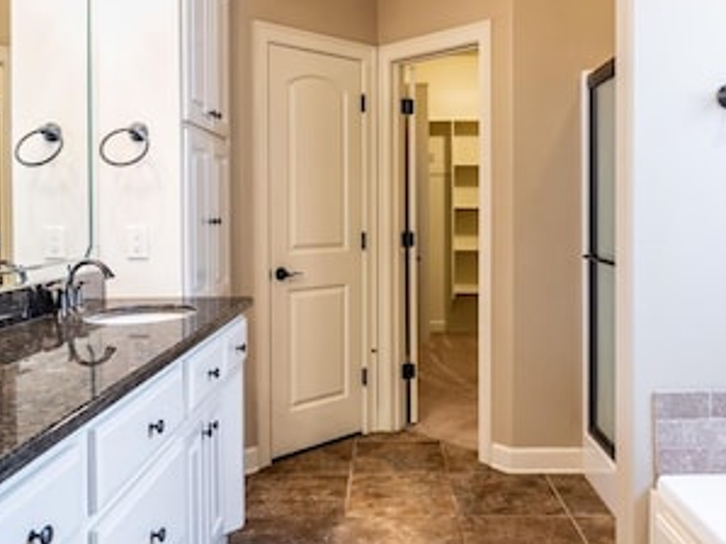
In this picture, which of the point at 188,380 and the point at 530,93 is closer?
the point at 188,380

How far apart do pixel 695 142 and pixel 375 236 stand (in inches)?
74.7

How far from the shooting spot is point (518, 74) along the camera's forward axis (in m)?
2.76

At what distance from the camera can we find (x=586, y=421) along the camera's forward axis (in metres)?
2.81

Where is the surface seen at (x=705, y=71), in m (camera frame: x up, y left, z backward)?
(0.52, -0.89, -1.58)

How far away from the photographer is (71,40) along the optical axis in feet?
6.84

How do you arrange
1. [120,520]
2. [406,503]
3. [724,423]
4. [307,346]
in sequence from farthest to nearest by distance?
[307,346] → [406,503] → [724,423] → [120,520]

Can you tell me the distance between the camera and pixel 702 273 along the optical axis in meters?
1.63

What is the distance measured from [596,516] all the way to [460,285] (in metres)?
3.76

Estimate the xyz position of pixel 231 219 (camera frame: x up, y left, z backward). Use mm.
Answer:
(245, 579, -2892)

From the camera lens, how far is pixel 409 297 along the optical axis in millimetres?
3484

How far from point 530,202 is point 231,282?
138cm

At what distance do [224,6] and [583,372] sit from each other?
87.4 inches

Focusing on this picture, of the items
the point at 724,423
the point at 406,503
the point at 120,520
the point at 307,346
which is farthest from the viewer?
the point at 307,346

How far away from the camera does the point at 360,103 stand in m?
3.23

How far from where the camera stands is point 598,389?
266 cm

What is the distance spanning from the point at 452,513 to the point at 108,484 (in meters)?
1.63

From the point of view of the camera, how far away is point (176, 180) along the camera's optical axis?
222 centimetres

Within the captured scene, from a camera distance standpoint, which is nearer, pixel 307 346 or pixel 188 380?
pixel 188 380

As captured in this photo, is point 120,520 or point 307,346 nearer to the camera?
point 120,520

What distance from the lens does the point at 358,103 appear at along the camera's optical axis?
10.6 ft

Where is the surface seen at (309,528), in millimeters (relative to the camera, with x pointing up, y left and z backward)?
(-927, 187, -2452)

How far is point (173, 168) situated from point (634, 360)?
62.2 inches
